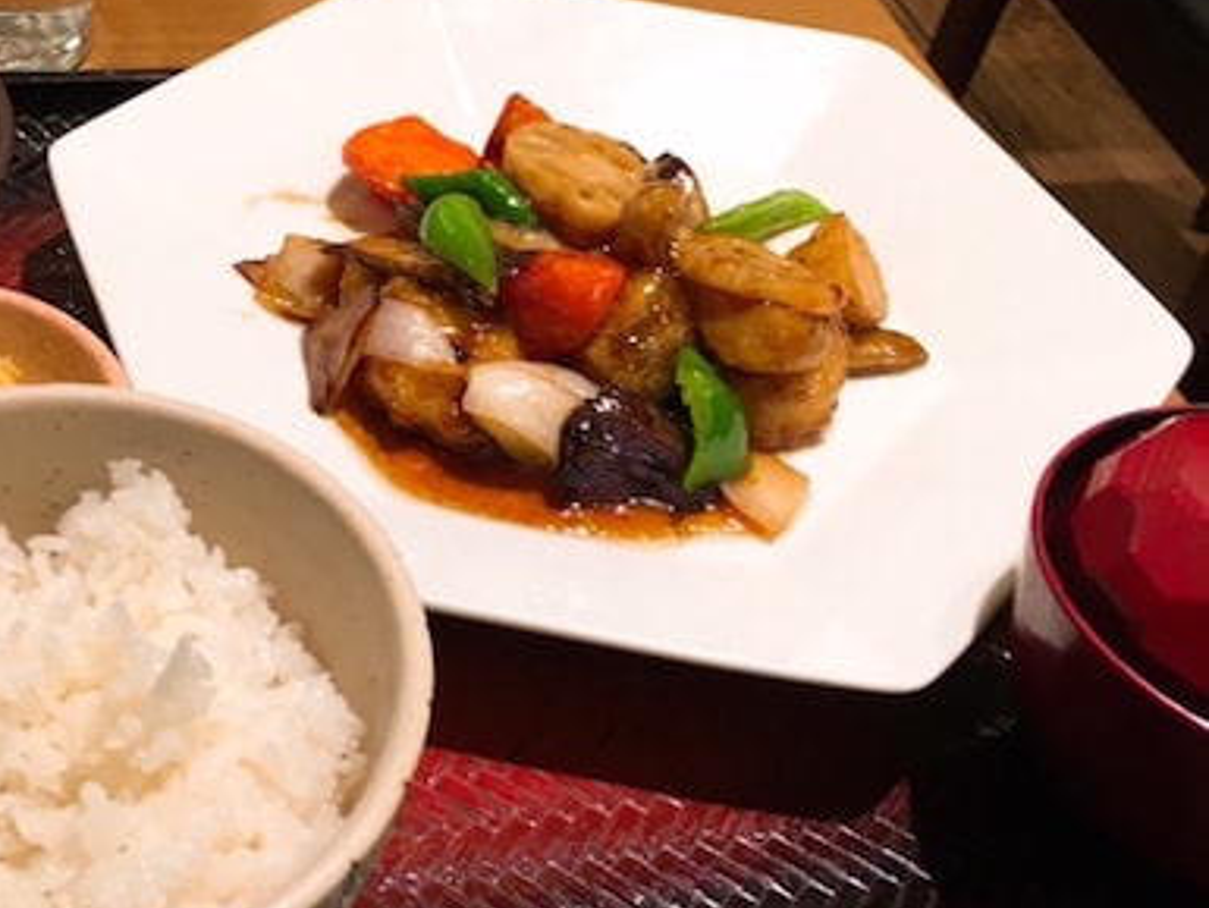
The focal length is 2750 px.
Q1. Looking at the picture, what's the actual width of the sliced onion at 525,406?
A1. 1.0 inches

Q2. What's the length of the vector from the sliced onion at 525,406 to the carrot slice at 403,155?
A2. 3.3 inches

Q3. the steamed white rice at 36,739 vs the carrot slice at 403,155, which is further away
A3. the carrot slice

